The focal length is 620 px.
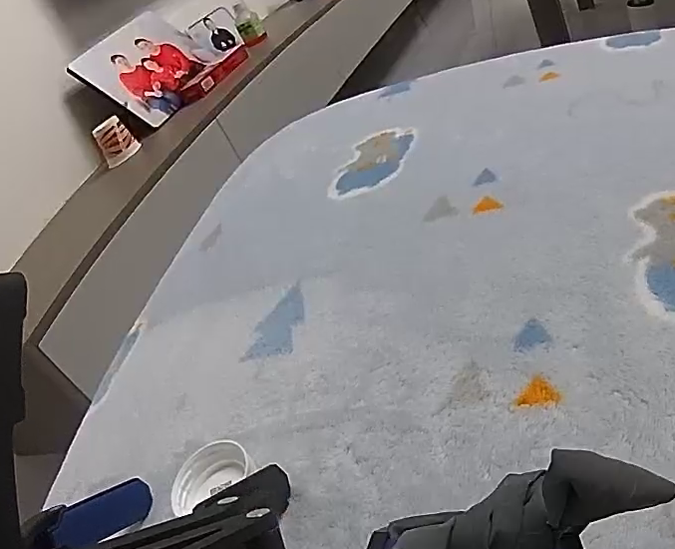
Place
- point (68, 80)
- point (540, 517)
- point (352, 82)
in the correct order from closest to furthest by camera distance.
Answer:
point (540, 517) → point (68, 80) → point (352, 82)

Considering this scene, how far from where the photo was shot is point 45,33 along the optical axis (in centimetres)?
110.1

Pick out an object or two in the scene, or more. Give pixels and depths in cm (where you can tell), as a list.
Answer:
- lid (211, 476)
- crumpled grey wad (539, 513): 10.9 cm

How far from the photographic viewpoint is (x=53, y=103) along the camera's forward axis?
1.110 meters

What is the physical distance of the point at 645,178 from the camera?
11.03 inches

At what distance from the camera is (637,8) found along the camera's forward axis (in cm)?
89.4

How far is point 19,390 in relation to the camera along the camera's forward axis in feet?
0.439

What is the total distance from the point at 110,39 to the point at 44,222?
42.0 centimetres

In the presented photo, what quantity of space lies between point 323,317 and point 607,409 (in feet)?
0.505

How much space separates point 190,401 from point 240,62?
1.133 meters

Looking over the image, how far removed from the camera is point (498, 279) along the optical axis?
0.268m

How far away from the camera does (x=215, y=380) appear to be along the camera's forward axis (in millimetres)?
309

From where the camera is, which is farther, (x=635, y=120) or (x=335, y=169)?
(x=335, y=169)

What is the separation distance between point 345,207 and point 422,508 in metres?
0.229

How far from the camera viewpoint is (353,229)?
0.360 meters

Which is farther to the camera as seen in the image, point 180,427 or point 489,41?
point 489,41

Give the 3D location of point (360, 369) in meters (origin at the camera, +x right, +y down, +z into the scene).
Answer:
(0.010, 0.041, 0.264)

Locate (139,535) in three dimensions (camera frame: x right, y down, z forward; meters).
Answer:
(-0.062, 0.073, 0.164)
